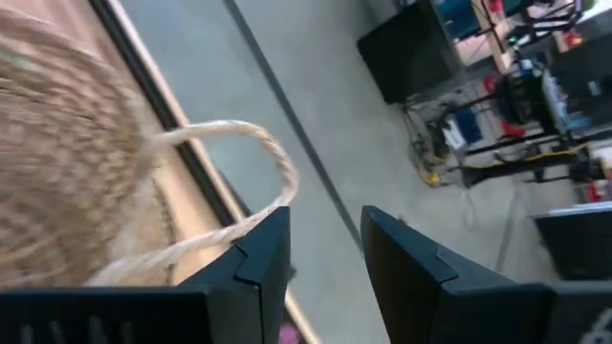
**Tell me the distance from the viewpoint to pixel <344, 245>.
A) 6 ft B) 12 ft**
A) 6 ft

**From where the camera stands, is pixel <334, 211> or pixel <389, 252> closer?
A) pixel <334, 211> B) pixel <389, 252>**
B) pixel <389, 252>

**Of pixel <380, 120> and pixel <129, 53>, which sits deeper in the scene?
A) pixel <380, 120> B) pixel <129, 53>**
A) pixel <380, 120>

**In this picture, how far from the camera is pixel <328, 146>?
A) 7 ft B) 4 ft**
A) 7 ft

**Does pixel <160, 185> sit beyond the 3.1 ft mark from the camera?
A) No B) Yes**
A) No

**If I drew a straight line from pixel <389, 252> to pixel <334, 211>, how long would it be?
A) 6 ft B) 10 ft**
A) 6 ft

